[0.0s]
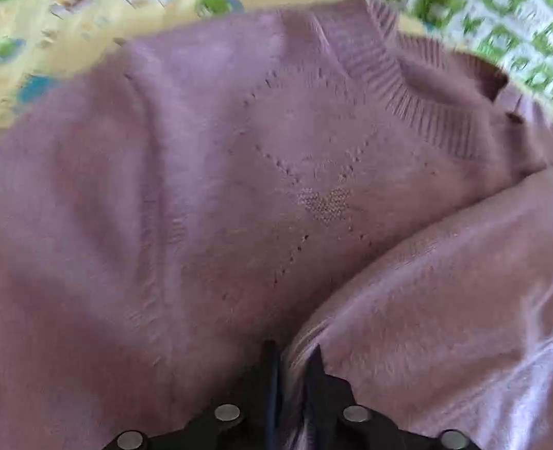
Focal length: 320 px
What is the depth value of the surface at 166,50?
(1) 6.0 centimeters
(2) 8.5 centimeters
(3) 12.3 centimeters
3
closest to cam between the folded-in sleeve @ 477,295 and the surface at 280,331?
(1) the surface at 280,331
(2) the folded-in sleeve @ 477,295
1
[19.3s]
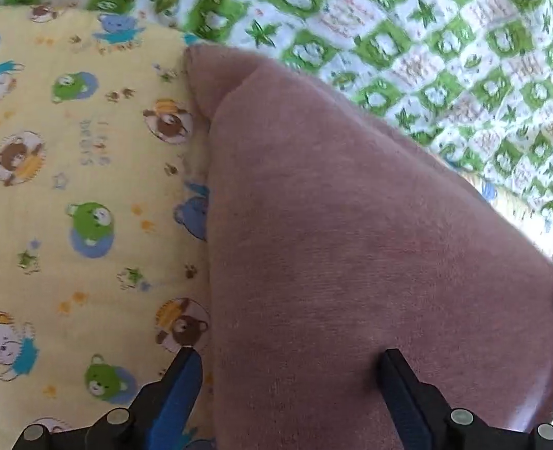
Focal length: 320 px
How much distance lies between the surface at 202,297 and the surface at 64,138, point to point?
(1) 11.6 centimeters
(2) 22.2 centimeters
1
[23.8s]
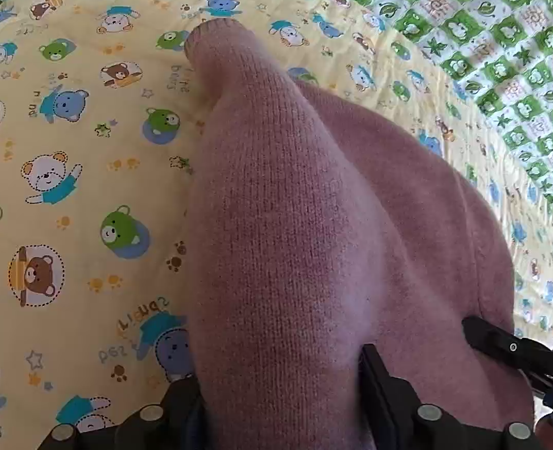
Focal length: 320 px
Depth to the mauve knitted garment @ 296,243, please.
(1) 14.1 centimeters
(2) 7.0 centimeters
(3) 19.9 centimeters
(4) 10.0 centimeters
4
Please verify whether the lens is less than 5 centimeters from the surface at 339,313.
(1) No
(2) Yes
1
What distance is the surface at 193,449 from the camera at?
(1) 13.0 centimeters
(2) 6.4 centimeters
2
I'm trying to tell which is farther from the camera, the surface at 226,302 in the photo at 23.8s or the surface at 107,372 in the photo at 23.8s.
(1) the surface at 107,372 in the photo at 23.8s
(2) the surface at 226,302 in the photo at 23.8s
1
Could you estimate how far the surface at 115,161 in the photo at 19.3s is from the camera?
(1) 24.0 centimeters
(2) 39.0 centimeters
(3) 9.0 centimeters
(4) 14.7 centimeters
4
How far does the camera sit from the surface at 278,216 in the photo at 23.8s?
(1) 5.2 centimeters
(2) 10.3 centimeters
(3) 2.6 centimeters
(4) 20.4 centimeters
2
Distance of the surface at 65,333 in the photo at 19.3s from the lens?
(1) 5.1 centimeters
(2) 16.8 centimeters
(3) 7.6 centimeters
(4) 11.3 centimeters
4
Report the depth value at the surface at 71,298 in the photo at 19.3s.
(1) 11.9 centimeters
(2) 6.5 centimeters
1
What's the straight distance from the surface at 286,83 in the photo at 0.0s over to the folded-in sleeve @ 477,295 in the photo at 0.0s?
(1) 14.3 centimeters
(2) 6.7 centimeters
1
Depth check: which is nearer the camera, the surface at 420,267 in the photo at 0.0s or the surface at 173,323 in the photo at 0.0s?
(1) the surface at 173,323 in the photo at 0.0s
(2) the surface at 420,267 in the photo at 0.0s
1
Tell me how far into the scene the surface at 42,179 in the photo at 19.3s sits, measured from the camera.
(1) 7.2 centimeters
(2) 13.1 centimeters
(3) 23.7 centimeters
2
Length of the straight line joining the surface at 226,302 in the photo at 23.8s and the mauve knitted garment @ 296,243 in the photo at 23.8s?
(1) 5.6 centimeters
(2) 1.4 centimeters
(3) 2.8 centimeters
3
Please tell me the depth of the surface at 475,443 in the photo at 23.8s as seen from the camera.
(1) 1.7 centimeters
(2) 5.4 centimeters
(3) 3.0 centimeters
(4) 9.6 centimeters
2
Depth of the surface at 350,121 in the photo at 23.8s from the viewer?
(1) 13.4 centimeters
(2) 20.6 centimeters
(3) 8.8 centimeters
2
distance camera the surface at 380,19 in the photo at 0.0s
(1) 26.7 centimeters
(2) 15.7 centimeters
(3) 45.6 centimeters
2
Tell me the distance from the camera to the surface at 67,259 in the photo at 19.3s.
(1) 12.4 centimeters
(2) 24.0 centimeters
1
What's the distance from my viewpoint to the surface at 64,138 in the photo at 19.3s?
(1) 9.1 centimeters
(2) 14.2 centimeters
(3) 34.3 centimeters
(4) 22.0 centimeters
2
